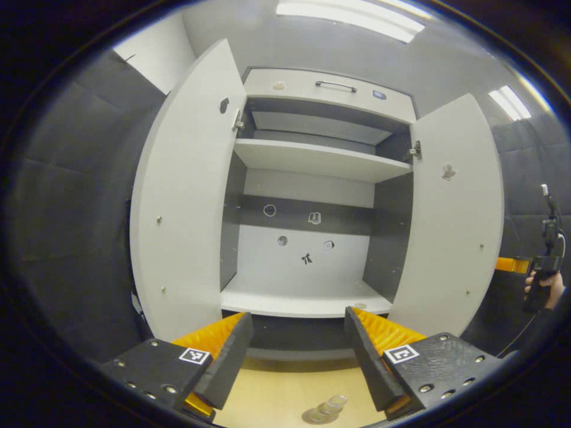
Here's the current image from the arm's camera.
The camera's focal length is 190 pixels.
Input: What distance is the cabinet seen at (322, 89) from the camera at? Round it.
Output: 41 centimetres
Input: Tell me how far into the scene pixel (357, 320) sits, measured from the camera. Round it.
Output: 11 centimetres
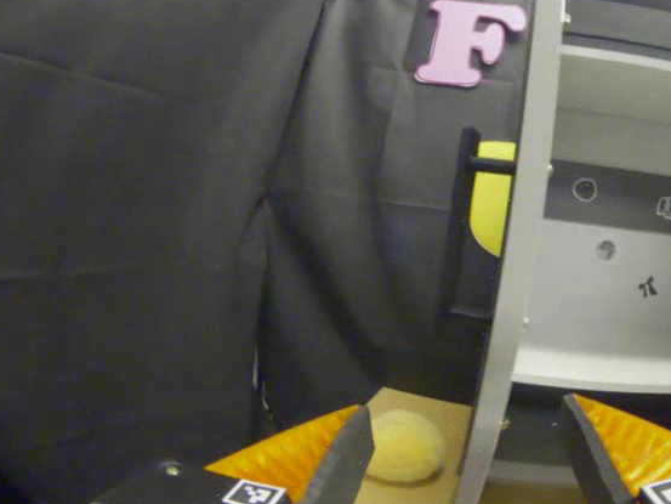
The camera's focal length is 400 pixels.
Input: What distance is the cabinet shelves seen at (649, 364) from the camera at? Round it.
Output: 40 centimetres
Input: Tell me how far into the scene pixel (484, 78) sits, measured from the camera. Round it.
Output: 88 centimetres
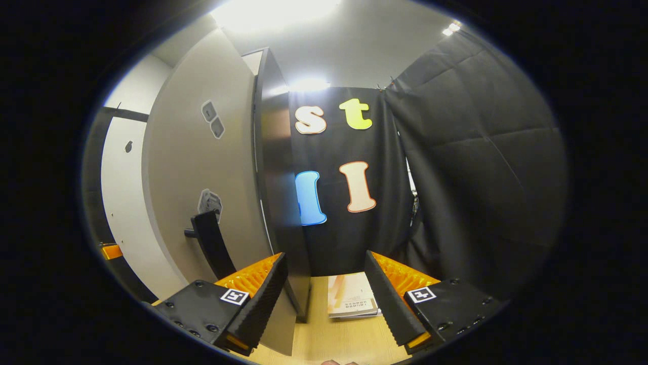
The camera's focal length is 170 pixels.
Input: What distance is pixel (462, 164) from the camera at? Round it.
Output: 45 centimetres
Input: Tell me how far into the scene the book seen at (352, 302) sits, measured from the camera. Round it.
Output: 43 centimetres
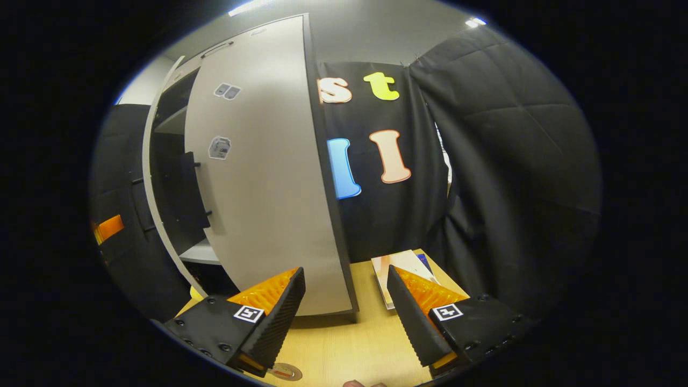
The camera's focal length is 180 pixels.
Input: What distance is pixel (329, 135) from the camera at? Round it.
Output: 77 centimetres
Input: Tell me how far into the scene pixel (408, 235) sits, measured from the camera. Round it.
Output: 87 centimetres
